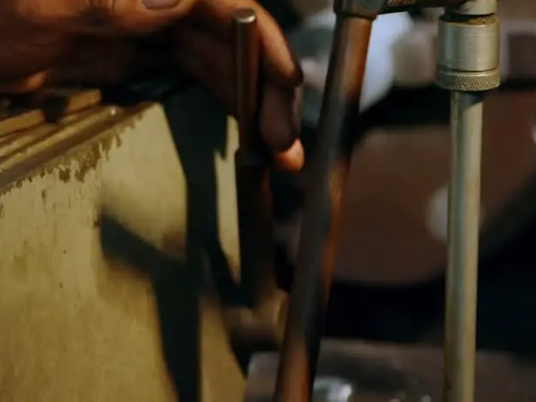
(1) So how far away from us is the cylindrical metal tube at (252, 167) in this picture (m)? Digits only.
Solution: 0.85
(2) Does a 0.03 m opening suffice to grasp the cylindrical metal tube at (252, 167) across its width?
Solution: Yes.
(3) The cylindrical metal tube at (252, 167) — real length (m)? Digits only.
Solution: 0.13
